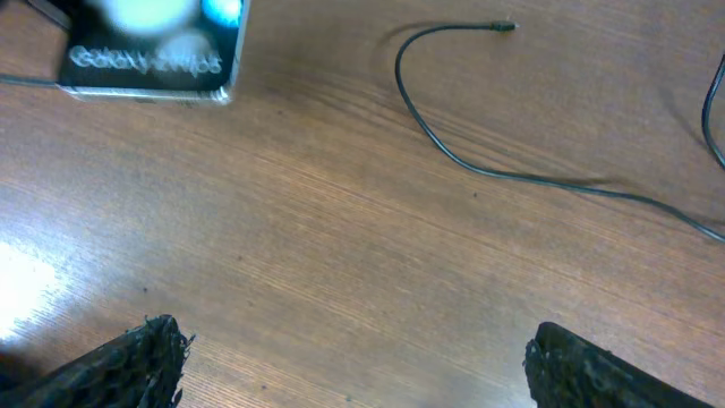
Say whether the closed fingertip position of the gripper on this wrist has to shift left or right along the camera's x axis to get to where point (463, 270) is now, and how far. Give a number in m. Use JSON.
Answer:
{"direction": "right", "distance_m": 0.092}

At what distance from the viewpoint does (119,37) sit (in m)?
0.143

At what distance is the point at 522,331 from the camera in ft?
1.011

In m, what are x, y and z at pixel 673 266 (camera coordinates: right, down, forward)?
(0.273, 0.056, 0.316)

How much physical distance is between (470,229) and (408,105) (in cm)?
13.2

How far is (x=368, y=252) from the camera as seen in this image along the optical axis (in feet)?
1.075

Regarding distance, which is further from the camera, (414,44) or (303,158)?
(414,44)

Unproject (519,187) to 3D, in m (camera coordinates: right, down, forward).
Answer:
(0.147, -0.014, 0.336)

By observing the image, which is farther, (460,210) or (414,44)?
(414,44)

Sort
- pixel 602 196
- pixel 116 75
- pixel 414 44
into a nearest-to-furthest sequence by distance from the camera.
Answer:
pixel 116 75 < pixel 602 196 < pixel 414 44

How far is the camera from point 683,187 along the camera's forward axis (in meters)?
0.331

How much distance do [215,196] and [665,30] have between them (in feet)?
1.555

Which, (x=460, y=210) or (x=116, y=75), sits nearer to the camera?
(x=116, y=75)

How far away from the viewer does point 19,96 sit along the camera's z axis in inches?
14.73

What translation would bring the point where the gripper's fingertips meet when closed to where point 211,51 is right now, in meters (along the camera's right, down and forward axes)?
(-0.057, -0.094, 0.048)

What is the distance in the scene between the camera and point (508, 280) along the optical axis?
1.043ft

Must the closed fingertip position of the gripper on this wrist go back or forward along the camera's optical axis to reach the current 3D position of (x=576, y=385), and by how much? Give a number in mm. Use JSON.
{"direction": "back", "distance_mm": 18}

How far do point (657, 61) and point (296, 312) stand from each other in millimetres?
422

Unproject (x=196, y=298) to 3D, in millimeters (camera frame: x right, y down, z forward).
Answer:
(-144, 85, 324)

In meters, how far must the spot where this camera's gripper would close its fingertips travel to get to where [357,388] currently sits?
0.240

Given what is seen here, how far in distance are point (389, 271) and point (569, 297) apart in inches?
6.13

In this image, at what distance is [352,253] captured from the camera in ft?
1.075

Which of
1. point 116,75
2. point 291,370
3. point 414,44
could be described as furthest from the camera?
point 414,44

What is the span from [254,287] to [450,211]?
0.188 meters

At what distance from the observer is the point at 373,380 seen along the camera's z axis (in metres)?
0.304

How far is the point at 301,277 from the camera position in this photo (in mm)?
325

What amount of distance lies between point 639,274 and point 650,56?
0.218 m
